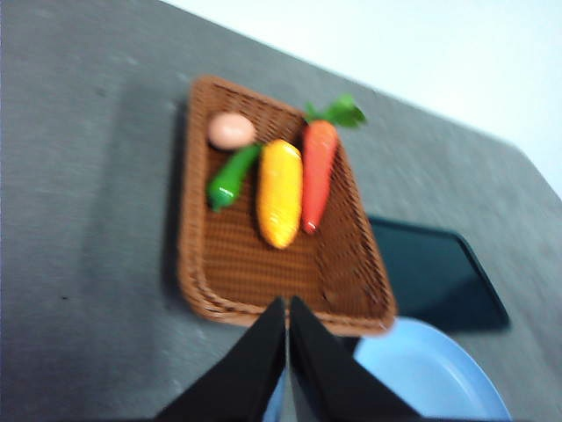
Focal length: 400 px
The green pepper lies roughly 0.27 meters from the fingertips.
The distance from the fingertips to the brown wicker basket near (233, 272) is 0.25 meters.
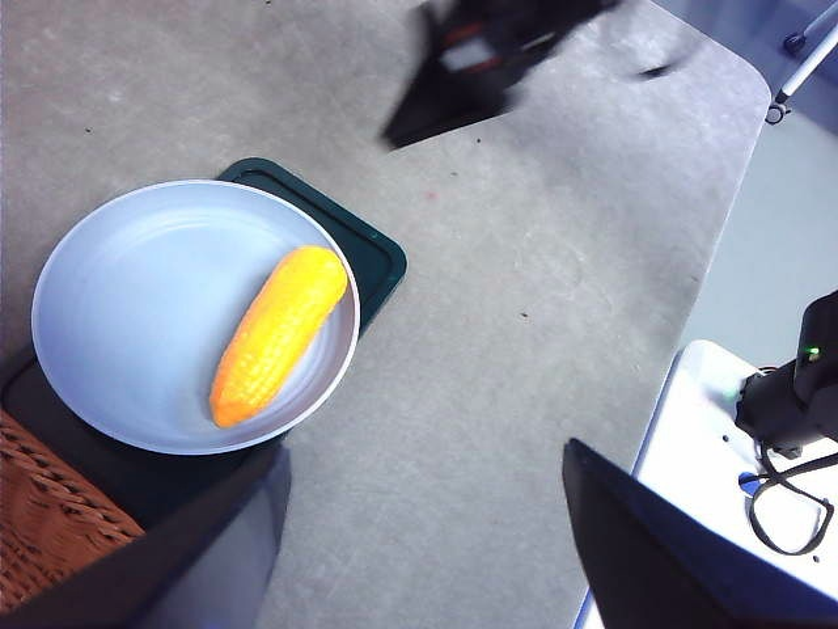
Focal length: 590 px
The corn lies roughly 0.28 meters from the fingertips.
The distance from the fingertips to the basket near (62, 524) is 0.27 meters.
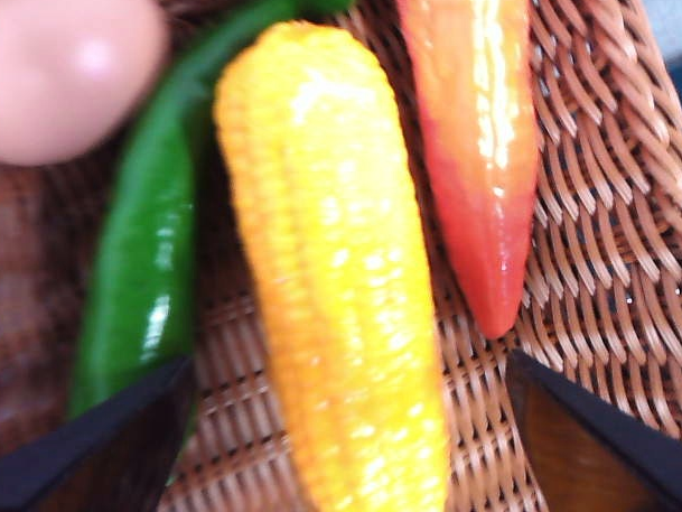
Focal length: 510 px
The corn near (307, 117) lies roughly 0.06 meters from the fingertips.
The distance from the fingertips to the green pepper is 0.05 meters.
